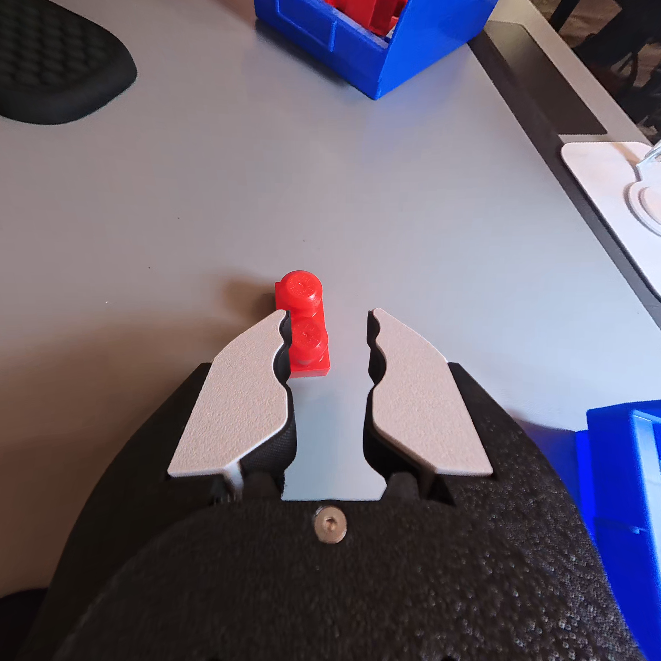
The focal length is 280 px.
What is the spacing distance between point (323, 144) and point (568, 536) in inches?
12.44

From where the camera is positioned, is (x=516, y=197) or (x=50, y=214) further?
(x=516, y=197)

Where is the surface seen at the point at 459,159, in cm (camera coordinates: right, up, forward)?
(13.8, 18.3, 29.7)

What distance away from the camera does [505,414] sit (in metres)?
0.075

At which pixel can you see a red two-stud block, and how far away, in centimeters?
(304, 322), 16.4 centimeters

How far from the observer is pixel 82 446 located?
0.503 ft

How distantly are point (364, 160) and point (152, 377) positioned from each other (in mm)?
264

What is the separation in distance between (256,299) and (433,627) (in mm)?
188

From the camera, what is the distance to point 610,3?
253.7 cm

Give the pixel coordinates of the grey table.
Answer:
[357,179]

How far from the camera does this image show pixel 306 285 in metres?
0.166

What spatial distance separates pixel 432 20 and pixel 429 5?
0.099 feet

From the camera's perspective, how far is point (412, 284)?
22.8 cm

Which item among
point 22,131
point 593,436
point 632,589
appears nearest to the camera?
point 632,589

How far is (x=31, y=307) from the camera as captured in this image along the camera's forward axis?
0.574 ft

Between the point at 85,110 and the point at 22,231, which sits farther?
the point at 85,110

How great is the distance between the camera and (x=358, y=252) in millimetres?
231

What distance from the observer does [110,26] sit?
0.933 ft

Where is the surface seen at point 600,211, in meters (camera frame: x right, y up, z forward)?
(0.289, 0.127, 0.297)
